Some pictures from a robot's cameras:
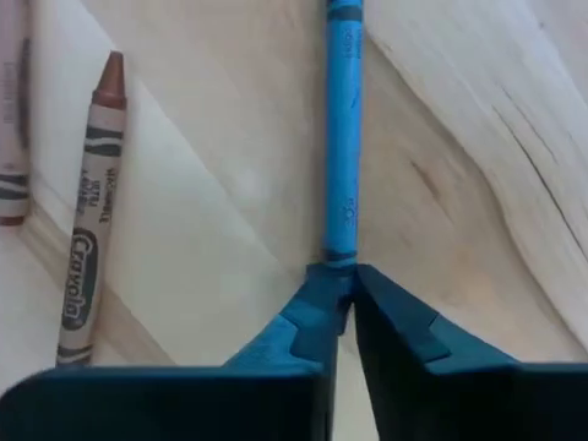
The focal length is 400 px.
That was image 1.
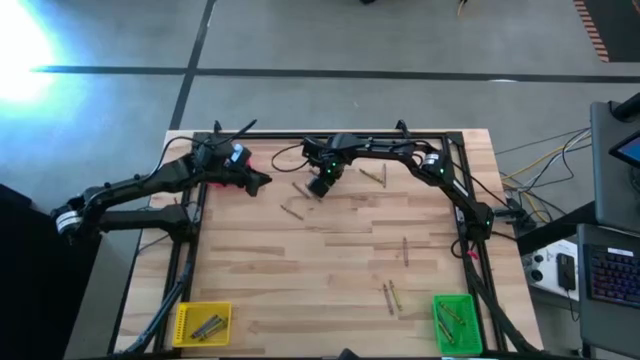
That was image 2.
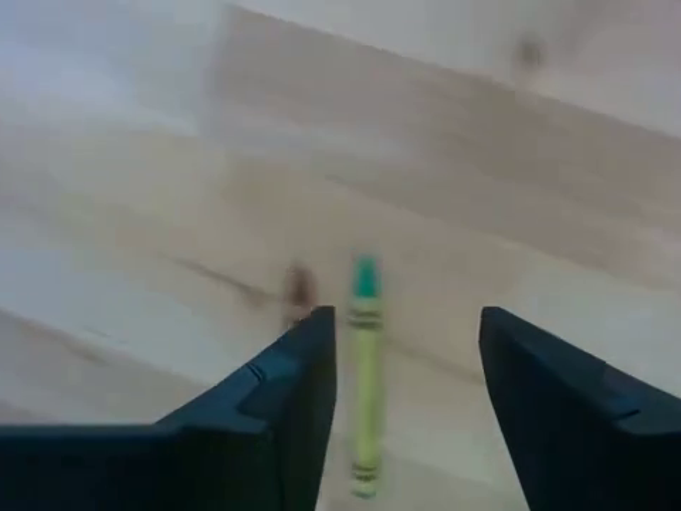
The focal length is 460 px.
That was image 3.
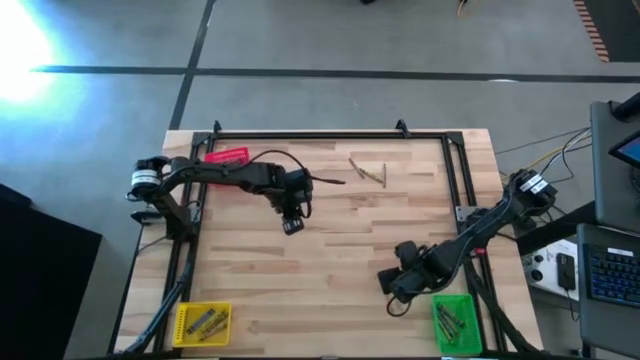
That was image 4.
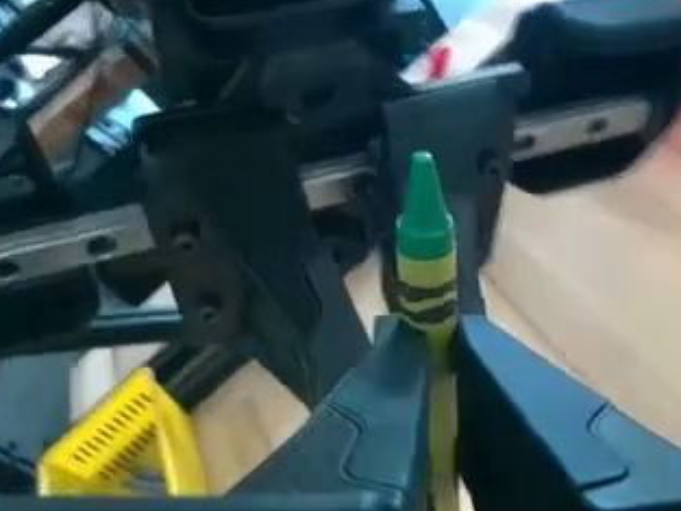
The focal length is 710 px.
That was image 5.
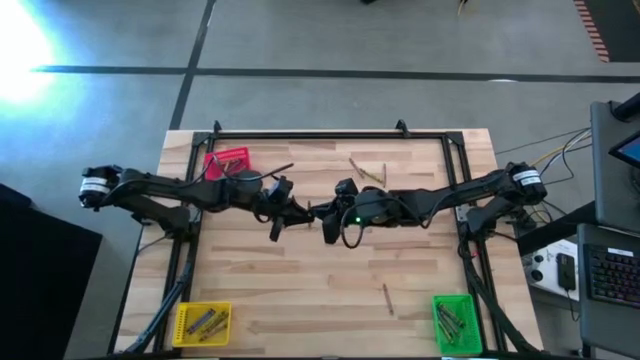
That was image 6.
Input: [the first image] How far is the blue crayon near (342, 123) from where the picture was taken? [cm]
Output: Close to 7.8 cm.
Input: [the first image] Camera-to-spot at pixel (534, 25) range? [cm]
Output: Looks like 7.4 cm.
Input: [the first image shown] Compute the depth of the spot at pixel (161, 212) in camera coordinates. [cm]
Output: About 8.8 cm.
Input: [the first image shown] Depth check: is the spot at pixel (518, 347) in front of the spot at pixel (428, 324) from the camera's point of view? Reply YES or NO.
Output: NO
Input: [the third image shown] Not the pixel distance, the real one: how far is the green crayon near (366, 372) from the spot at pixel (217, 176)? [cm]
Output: approx 8.9 cm
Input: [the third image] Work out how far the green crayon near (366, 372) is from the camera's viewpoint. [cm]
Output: Around 17.1 cm.
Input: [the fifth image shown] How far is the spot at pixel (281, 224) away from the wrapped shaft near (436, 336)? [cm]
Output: Best guess: 5.0 cm.
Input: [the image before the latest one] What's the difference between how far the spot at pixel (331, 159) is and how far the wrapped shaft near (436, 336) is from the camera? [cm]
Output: About 6.7 cm.
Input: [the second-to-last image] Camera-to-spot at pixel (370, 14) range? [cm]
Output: I'd say 15.1 cm.
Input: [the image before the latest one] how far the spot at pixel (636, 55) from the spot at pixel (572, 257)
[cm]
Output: Just about 28.5 cm.
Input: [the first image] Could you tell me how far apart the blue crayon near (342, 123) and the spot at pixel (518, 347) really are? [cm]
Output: The distance is about 6.7 cm.
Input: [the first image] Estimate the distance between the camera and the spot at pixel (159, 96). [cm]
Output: About 8.2 cm.
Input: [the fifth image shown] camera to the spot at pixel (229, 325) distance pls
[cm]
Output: About 16.0 cm from the camera.
